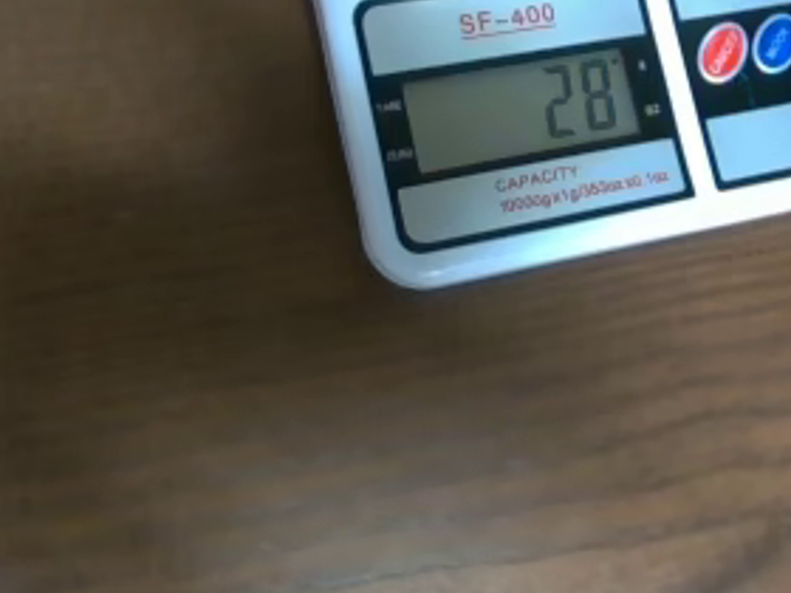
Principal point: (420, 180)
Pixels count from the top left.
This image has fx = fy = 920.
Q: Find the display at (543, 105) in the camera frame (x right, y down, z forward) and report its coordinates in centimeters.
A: 2.7, -1.6, 20.2
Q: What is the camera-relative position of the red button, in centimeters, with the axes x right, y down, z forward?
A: 7.1, -3.2, 21.3
